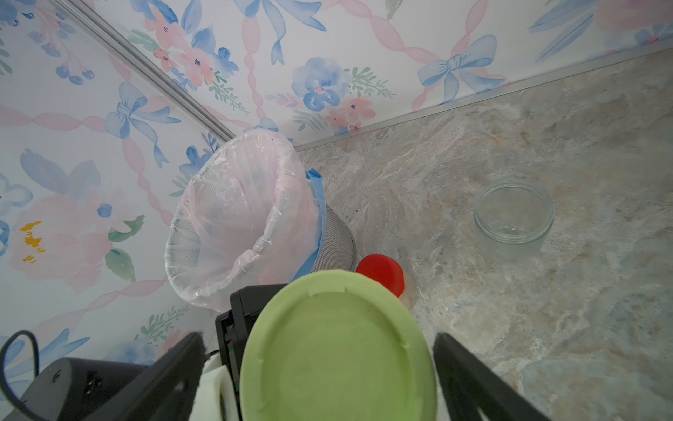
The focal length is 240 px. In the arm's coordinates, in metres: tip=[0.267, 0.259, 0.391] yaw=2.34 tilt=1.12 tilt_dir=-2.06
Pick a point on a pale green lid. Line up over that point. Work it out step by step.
Pale green lid: at (338, 349)
Spot straight below the gripper: (327, 345)
Error right in the image ≈ 0.003 m
Error up in the image ≈ -0.001 m
Image right, in the arm's axes = (cos(yaw), sin(yaw)) = (cos(2.34), sin(2.34)) = (-0.696, 0.718)
Image up, in the arm's axes = (-sin(yaw), cos(yaw)) = (-0.718, -0.696)
Move = error right × image right + error up × image up = 0.003 × (-0.696, 0.718) + (-0.001) × (-0.718, -0.696) = (-0.001, 0.003) m
New position = tip + move = (0.267, 0.259) + (-0.001, 0.003) = (0.266, 0.262) m
Length of the move = √((-0.001)² + 0.003²) = 0.003 m
Lined up to begin with (within 0.02 m)? 0.003 < 0.02, so yes
